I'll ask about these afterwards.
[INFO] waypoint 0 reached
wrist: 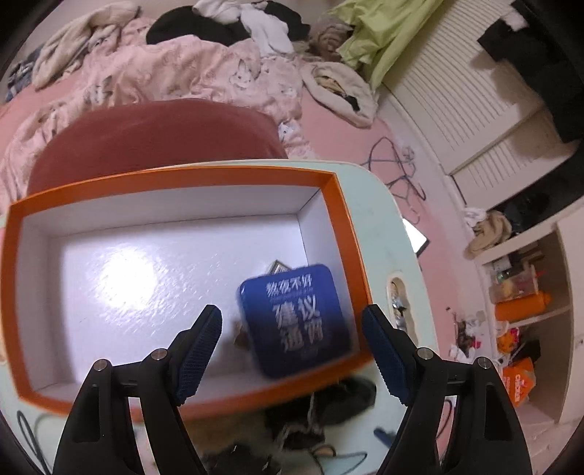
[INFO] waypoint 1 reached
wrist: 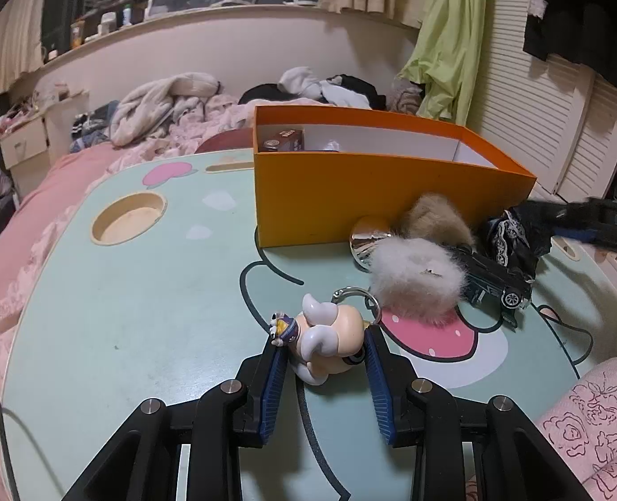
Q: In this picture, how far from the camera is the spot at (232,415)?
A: Around 6.7 centimetres.
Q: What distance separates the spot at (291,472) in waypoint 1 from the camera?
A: 8.7 centimetres or so.
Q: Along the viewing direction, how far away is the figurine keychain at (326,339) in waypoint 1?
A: About 10.1 centimetres from the camera.
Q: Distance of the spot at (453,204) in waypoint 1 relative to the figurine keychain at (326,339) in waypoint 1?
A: Somewhere around 15.6 centimetres.
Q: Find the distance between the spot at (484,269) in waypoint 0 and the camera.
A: It's about 54.2 centimetres away.
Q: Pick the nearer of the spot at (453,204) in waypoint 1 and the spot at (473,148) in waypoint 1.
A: The spot at (453,204) in waypoint 1 is nearer the lens.
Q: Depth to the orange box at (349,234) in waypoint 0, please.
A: 14.2 centimetres.
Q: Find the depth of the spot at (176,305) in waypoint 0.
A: 14.3 centimetres, roughly.
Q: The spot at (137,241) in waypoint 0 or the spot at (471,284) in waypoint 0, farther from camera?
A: The spot at (471,284) in waypoint 0 is further away.
